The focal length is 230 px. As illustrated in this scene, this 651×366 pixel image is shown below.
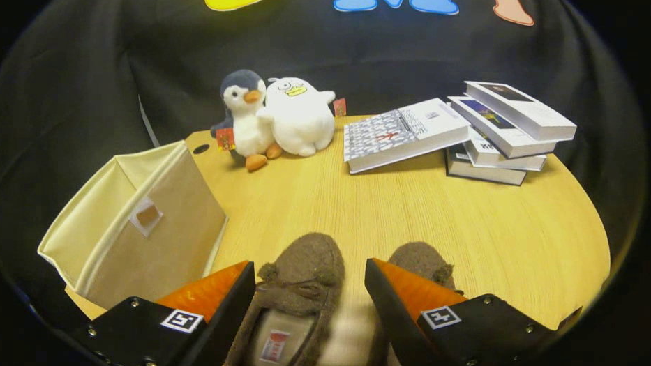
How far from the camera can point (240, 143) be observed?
1.514 feet

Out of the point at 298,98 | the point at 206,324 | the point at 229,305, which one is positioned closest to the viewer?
the point at 206,324

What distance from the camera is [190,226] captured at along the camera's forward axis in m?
0.266

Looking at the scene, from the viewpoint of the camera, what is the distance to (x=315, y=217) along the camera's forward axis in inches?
14.33

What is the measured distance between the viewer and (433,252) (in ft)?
0.700

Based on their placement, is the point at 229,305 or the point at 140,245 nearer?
the point at 229,305

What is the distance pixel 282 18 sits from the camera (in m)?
0.470

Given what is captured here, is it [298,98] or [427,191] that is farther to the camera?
[298,98]

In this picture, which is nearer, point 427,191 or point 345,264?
point 345,264

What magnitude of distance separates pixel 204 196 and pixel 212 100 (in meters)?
0.564

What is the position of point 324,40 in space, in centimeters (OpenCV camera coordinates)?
(0.6, -44.7, 51.2)

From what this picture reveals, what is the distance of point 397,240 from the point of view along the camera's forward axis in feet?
1.000

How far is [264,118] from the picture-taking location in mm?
451

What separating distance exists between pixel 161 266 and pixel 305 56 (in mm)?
650

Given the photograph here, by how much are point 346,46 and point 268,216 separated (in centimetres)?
53.4

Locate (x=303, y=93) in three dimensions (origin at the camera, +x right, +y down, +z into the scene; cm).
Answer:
(-4.5, -22.4, 46.4)

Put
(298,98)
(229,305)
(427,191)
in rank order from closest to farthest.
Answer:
(229,305), (427,191), (298,98)

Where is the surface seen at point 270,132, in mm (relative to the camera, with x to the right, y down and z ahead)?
(-121, -127, 483)

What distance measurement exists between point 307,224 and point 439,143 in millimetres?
281

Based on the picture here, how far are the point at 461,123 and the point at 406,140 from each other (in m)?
0.116

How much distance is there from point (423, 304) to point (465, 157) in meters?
0.370

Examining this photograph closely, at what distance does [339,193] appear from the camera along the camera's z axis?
1.309 feet

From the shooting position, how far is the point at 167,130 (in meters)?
0.799
